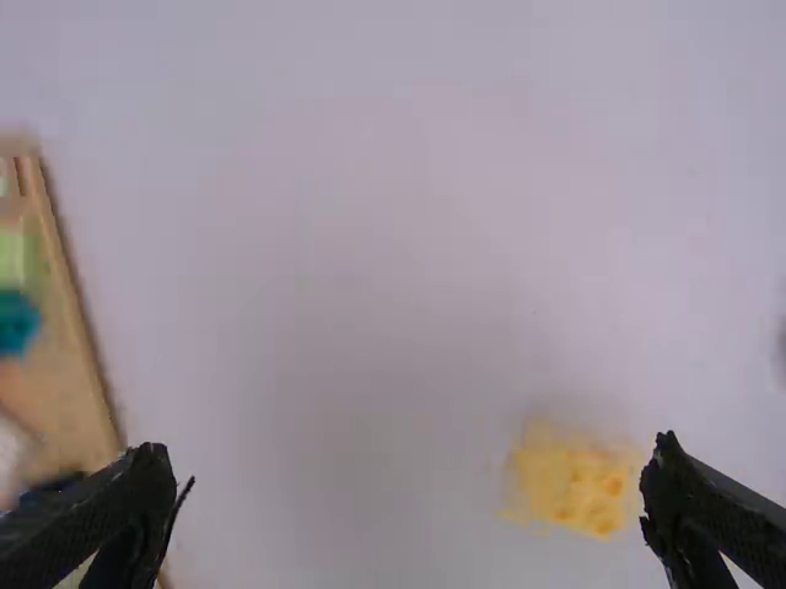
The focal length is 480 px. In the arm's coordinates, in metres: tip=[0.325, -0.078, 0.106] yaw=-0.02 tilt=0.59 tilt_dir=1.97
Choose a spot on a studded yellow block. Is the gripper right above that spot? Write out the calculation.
Studded yellow block: at (574, 482)
Where the gripper would land: (480, 392)
Gap right in the image: about 0.040 m
Gap up in the image: about -0.034 m
Image right, in the arm's axes = (cos(yaw), sin(yaw)) = (cos(-0.02), sin(-0.02)) = (1.000, -0.020)
Image up, in the arm's axes = (-sin(yaw), cos(yaw)) = (0.020, 1.000)
Move = gap right * image right + gap up * image up = 0.040 * (1.000, -0.020) + (-0.034) * (0.020, 1.000) = (0.039, -0.035) m
Target = tip + move = (0.325, -0.078) + (0.039, -0.035) = (0.364, -0.113) m
Distance to move = sqrt(0.039^2 + (-0.035)^2) = 0.052 m
Lined up (within 0.02 m)? 0.052 >= 0.02, so no
